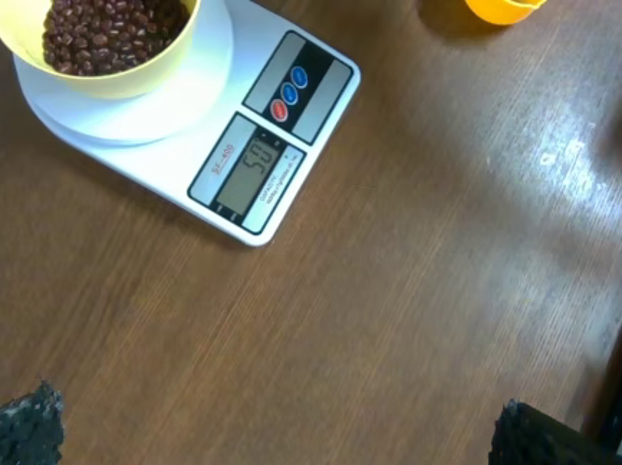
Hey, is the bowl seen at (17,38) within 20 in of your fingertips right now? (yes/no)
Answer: Yes
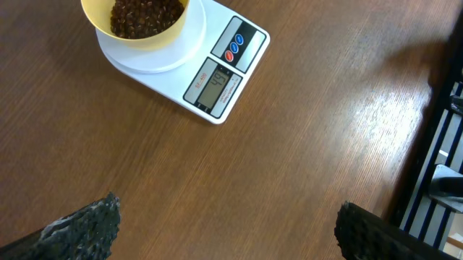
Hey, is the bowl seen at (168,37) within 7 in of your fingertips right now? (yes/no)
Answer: No
